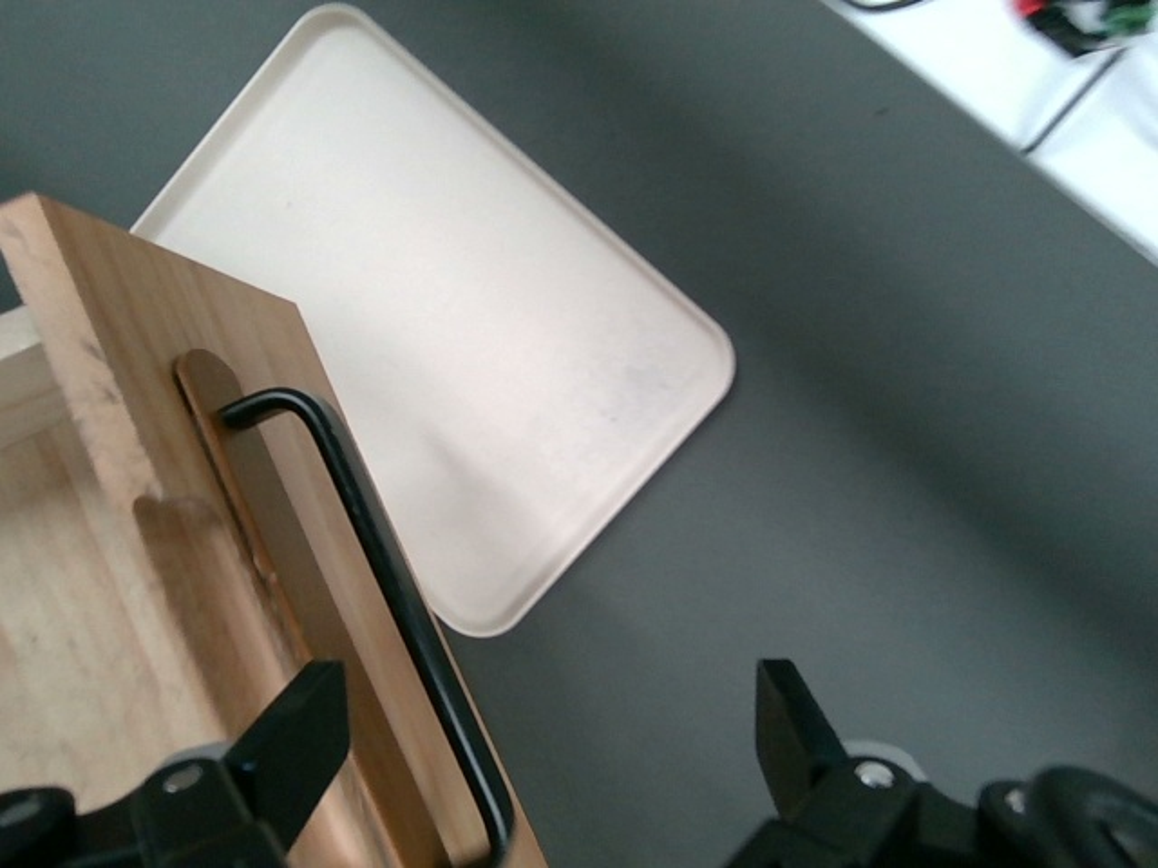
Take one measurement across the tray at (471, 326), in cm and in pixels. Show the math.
True size ≈ 39.2 cm
Opposite edges: (209, 135), (621, 509)
Size in the image = √((621 - 209)² + (509 - 135)²) = 556 px
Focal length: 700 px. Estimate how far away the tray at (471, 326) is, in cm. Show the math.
Depth = focal length × true size / size in the image = 700 × 39.2 / 556 = 49.4 cm
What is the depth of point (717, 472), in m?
0.471
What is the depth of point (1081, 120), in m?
0.446
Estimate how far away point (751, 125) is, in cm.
46.3
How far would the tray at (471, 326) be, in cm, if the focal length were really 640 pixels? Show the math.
Depth = focal length × true size / size in the image = 640 × 39.2 / 556 = 45.1 cm
